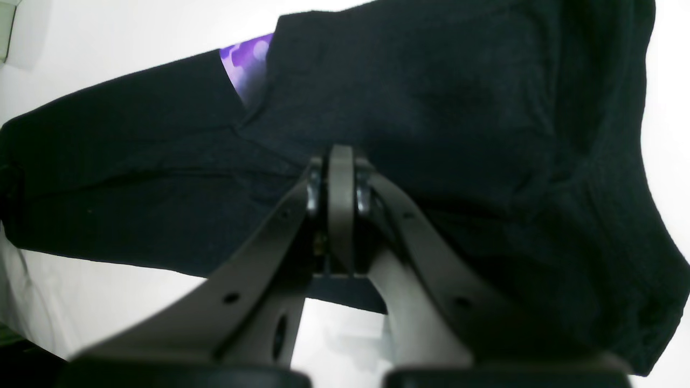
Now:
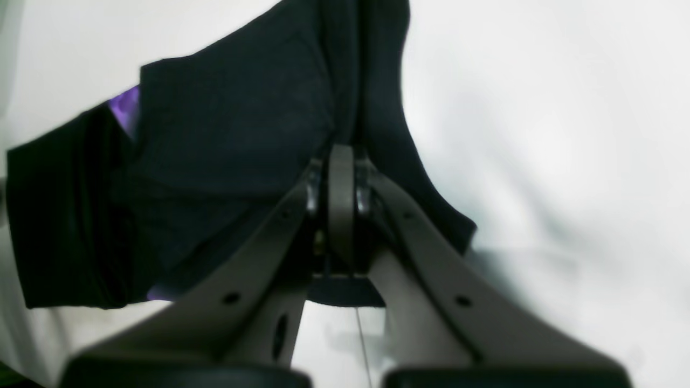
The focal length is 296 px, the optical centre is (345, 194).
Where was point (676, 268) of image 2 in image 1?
out of view
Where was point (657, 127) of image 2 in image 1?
out of view
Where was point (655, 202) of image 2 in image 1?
out of view
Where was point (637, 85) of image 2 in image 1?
out of view
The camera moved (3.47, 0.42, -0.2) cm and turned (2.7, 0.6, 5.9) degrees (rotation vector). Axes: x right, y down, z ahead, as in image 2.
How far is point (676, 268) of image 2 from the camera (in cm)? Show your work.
In image 1: out of view, so can't triangulate
Depth by eye ≈ 14.2 cm
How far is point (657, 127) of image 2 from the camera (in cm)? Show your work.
In image 1: out of view, so can't triangulate
Depth by eye ≈ 14.3 cm
